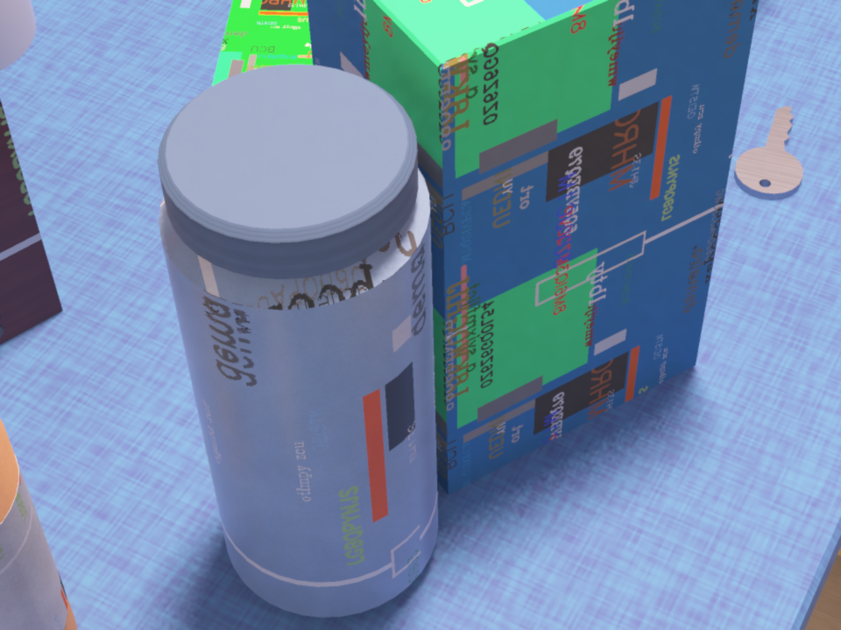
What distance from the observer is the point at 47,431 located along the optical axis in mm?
478

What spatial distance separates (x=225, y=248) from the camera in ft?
1.063

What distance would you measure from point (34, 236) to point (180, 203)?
0.558 feet

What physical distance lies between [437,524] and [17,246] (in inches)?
6.14

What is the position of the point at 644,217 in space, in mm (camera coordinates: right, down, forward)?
(60, -26, 418)

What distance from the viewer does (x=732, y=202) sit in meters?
0.536

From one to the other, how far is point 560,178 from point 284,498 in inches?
4.09

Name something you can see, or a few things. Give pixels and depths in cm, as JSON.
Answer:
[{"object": "key", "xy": [771, 164], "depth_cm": 54.3}]

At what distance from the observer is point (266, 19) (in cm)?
55.1

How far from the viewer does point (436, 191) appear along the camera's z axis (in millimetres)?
368

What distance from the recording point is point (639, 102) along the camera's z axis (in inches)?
15.08

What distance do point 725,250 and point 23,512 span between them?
10.00 inches

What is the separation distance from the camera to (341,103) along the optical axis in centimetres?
34.3

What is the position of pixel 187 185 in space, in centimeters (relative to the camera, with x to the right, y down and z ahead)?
(-4.9, -2.7, 32.8)

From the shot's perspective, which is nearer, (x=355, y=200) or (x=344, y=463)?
(x=355, y=200)

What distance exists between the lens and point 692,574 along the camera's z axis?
439mm

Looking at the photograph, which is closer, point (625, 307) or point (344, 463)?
point (344, 463)

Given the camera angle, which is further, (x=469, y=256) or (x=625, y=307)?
(x=625, y=307)
